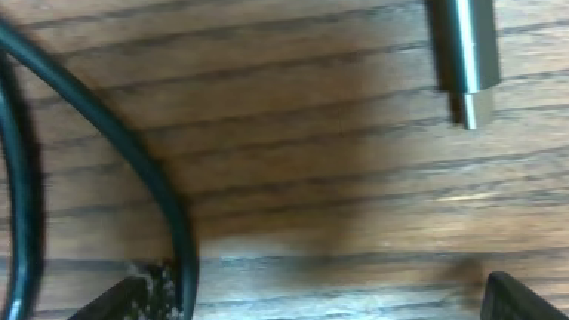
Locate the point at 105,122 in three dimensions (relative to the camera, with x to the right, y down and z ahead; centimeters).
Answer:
(-3.3, -0.7, 9.4)

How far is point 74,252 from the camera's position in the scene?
4.04 inches

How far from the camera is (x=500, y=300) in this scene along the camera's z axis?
0.283ft

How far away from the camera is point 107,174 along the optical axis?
98mm

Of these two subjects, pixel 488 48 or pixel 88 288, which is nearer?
pixel 488 48

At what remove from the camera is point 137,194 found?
0.10 m

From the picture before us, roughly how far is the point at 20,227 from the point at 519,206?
0.10m

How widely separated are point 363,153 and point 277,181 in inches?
0.71

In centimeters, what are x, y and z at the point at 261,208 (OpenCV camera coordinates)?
(-0.4, 0.9, 9.9)

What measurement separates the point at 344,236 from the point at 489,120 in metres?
0.04

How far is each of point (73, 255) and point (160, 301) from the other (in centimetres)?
2.3

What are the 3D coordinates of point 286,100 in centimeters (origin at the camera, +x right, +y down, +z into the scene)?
(0.1, -1.2, 9.3)

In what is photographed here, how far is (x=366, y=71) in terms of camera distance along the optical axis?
91 mm

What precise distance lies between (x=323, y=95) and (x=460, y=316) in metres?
0.06

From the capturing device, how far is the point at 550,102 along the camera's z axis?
0.09 meters

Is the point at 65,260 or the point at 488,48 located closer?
the point at 488,48

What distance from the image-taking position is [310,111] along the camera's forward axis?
0.305 feet

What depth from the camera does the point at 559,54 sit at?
88 mm

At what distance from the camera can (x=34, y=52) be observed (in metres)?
0.09

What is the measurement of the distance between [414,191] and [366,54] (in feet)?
0.10
